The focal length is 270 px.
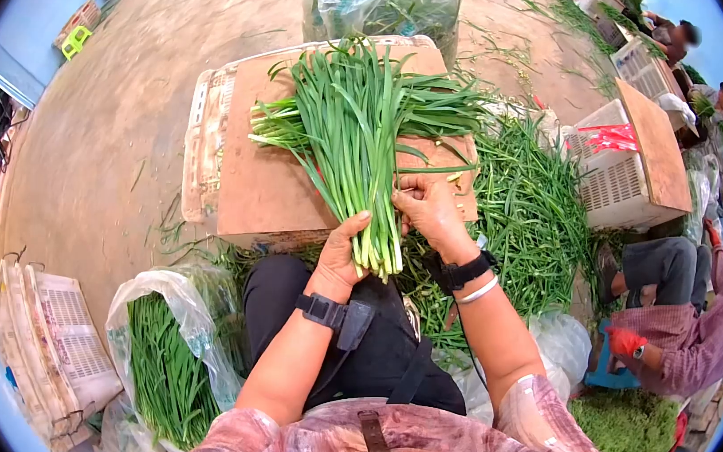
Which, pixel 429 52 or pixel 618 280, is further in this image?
pixel 618 280

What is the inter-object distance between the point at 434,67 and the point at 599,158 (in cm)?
71.3

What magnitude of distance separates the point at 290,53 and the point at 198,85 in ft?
0.741

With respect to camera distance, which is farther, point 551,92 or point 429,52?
point 551,92

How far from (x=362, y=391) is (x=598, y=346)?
1066 millimetres

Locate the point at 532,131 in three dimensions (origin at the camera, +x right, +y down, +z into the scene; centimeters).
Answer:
(65.9, -36.4, 85.6)

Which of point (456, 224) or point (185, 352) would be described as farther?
point (185, 352)

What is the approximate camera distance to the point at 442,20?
57.4cm

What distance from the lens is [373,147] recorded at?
36.6 centimetres

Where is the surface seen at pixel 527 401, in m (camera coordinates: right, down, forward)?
(0.170, 0.182, 0.197)

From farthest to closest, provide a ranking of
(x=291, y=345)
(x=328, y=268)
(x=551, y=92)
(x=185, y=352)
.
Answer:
(x=551, y=92) → (x=185, y=352) → (x=328, y=268) → (x=291, y=345)

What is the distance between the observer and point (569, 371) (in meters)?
0.548

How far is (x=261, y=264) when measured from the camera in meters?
0.370

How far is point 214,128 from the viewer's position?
1.520ft

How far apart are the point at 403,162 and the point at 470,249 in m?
0.208

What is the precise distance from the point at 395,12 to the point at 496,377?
78.3cm

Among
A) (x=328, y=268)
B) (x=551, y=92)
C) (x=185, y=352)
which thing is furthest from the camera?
(x=551, y=92)

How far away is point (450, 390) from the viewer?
38.1 cm

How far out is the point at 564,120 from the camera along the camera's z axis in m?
0.894

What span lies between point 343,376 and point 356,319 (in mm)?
143

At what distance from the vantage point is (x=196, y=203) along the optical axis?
43.8 cm

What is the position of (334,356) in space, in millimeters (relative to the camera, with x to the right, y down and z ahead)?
(-36, 175, 335)

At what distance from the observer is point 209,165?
0.452m
